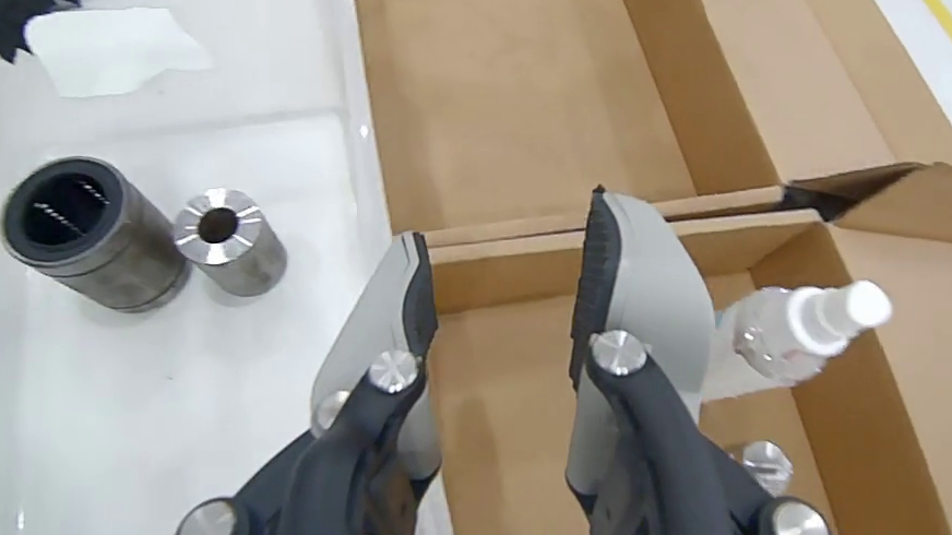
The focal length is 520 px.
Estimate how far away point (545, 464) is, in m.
0.267
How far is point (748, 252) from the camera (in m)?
0.302
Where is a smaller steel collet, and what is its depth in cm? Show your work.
Pixel: (230, 245)
Endpoints: (202, 273), (262, 212)
Size in the image = sqrt((262 - 202)^2 + (273 - 212)^2) = 86 px
True size: about 3.8 cm
Depth = focal length * true size / size in the image = 520 * 3.8 / 86 = 23.0 cm
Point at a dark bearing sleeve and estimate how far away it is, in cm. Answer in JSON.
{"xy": [96, 250], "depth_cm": 20.9}
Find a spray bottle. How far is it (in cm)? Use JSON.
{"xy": [802, 330], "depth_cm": 19.0}
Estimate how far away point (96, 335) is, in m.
0.257
